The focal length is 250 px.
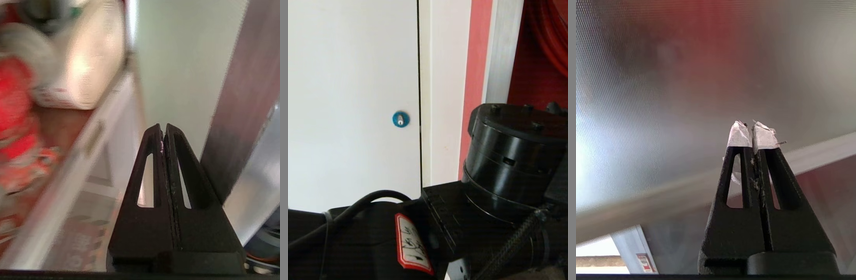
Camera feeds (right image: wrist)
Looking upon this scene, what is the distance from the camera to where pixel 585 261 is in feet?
3.196

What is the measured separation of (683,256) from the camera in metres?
0.565

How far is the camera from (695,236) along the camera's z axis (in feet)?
1.705

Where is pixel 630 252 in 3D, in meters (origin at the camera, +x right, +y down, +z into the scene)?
(-0.185, 0.241, 0.544)

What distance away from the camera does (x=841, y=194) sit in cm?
45.3

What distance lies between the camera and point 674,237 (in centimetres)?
52.1

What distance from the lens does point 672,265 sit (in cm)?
58.8

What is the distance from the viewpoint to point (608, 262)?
0.966 meters

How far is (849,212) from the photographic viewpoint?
0.483 meters

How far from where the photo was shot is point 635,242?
526 mm
